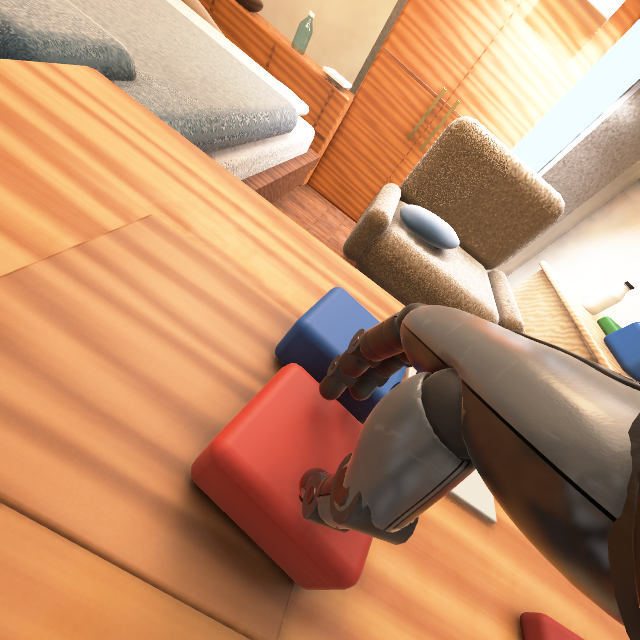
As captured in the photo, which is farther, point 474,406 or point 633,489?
point 474,406

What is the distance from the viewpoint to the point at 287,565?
17.6 centimetres

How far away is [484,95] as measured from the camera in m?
1.946

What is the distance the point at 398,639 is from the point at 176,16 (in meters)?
2.226

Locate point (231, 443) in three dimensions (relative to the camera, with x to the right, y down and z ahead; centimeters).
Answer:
(-4.8, 6.7, 16.1)

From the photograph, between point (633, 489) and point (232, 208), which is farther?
point (232, 208)

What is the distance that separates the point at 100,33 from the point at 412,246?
1.318m

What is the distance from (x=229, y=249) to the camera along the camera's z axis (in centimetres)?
34.9

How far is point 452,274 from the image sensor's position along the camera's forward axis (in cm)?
155.5

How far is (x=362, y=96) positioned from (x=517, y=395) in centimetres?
265.0

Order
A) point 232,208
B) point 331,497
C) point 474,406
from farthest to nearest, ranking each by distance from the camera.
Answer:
point 232,208, point 331,497, point 474,406

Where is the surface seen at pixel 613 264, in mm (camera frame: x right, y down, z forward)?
(2294, -434, 2338)

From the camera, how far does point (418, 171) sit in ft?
5.900

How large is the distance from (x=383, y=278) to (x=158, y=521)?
1468mm

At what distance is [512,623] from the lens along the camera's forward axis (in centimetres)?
25.6

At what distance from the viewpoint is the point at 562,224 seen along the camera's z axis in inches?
119.52

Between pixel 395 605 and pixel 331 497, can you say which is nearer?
pixel 331 497

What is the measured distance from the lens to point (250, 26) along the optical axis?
2.013m

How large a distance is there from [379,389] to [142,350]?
0.188 metres

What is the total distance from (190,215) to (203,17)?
2256 mm

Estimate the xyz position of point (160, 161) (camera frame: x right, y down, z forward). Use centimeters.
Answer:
(-20.2, -20.1, 37.9)

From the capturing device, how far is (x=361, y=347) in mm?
166

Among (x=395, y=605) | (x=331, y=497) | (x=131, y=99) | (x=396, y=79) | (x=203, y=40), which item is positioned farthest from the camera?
(x=396, y=79)
